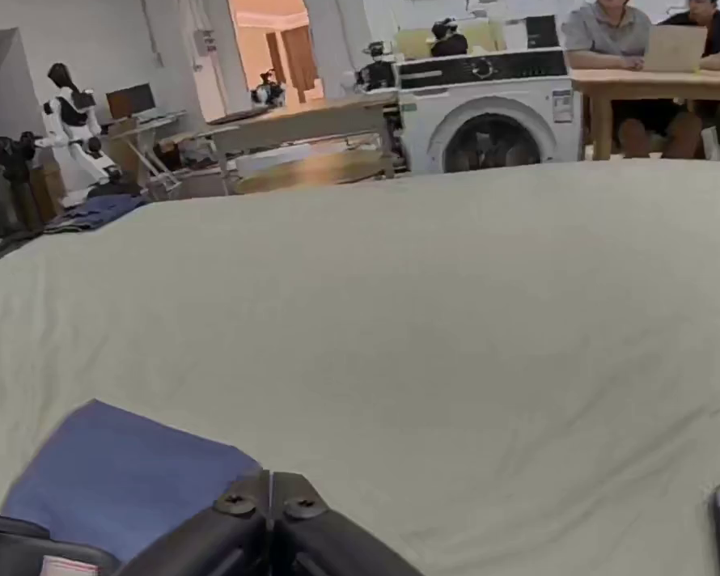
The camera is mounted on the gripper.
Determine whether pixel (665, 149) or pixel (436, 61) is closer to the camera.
pixel (436, 61)

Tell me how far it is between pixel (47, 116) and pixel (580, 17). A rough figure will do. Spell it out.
thirteen feet

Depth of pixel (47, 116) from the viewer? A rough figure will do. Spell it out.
ten feet

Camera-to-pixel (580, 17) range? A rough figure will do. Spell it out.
six feet

